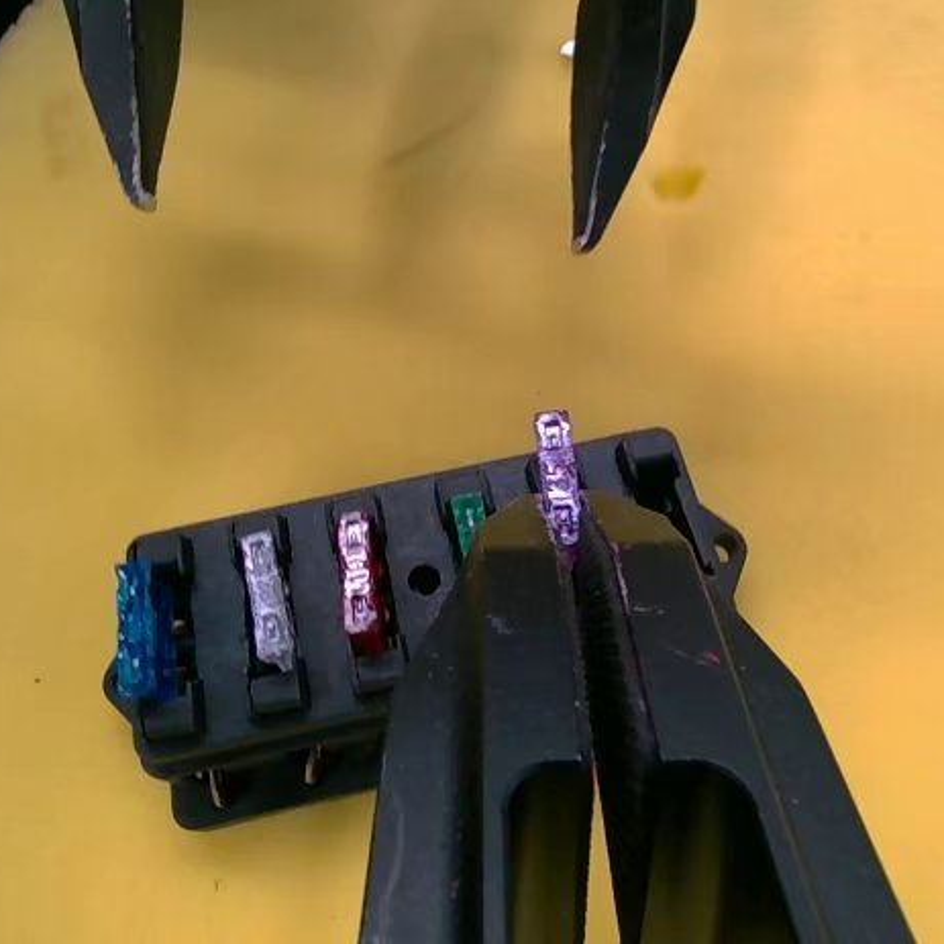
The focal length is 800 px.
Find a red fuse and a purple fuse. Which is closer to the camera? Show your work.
Red fuse: at (361, 571), depth ≈ 12.2 cm
Purple fuse: at (557, 463), depth ≈ 10.1 cm
Compare the depths: 10.1 < 12.2
Closer: purple fuse
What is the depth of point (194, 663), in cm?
12.0
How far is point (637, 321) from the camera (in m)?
0.17
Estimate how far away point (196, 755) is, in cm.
11.6
